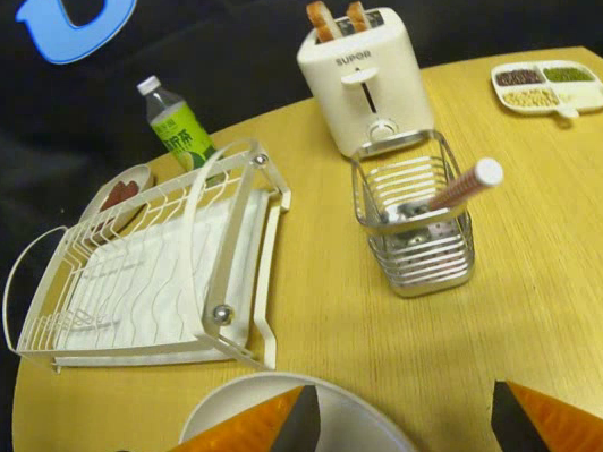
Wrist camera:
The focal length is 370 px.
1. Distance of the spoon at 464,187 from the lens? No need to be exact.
Around 6 inches.
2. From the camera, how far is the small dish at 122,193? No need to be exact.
Around 27 inches.
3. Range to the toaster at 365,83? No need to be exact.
Around 14 inches.
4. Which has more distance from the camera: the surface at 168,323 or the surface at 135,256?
The surface at 135,256.
